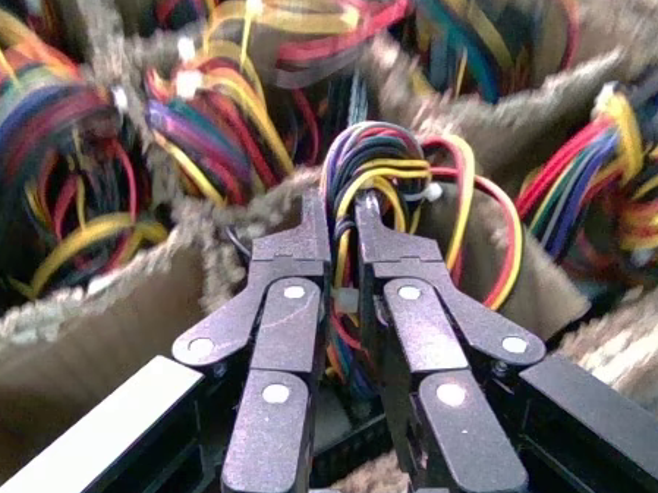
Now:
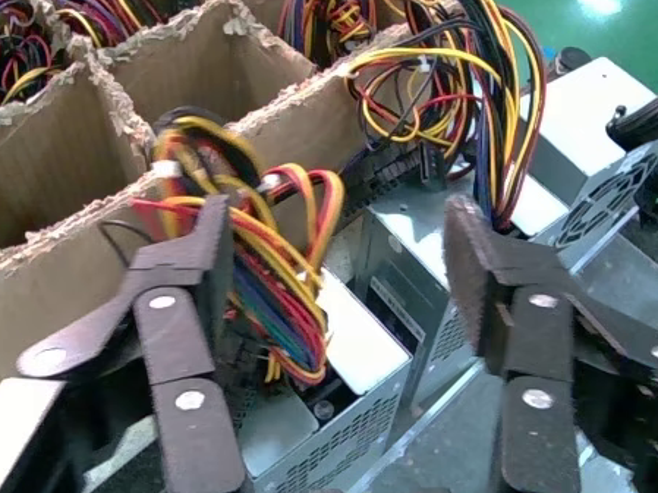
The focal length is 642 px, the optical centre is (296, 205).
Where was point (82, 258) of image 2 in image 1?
out of view
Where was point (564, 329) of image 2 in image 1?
on the gripper
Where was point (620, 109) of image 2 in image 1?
out of view
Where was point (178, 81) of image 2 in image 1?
hidden
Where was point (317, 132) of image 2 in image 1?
hidden
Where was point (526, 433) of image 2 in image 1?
on the gripper
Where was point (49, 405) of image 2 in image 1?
on the gripper
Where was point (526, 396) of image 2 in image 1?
on the gripper
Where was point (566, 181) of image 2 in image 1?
out of view
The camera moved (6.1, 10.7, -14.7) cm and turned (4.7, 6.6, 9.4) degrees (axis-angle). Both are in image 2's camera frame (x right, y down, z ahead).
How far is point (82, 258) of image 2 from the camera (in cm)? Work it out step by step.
Same point in image 1: out of view, so can't triangulate
Estimated depth: about 27.5 cm
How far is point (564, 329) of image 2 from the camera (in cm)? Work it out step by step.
Same point in image 1: it moves with the camera, so can't triangulate
Estimated depth: about 10.5 cm
